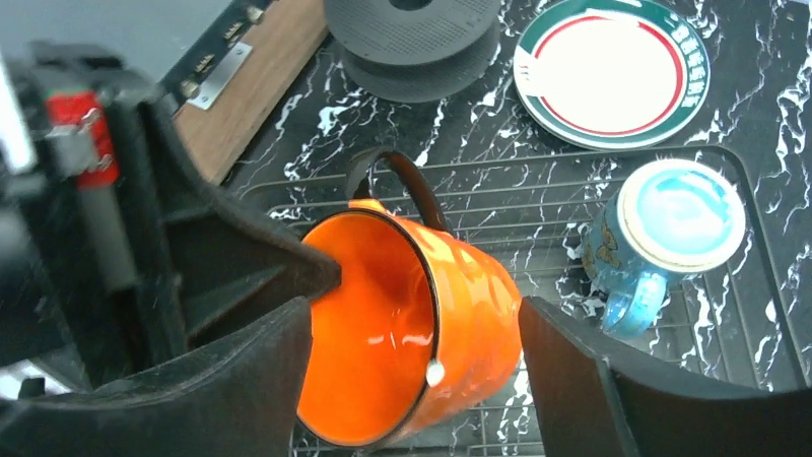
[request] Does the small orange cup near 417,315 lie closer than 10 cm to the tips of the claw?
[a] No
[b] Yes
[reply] b
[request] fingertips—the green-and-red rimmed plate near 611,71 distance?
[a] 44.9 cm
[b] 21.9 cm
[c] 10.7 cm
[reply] a
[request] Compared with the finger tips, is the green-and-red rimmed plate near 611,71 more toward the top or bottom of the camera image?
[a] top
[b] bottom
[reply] a
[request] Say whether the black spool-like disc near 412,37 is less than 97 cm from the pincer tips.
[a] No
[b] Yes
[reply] b
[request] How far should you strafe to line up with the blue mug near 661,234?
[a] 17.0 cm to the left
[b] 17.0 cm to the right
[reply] b
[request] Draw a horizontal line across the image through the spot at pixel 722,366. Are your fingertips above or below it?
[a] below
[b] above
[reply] b
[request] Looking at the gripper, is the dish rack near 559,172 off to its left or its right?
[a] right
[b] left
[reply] a
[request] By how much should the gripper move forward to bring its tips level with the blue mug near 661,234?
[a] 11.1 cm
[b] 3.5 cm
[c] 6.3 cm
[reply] a
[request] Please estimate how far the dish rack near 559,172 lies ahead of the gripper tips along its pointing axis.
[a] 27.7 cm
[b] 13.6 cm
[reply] a
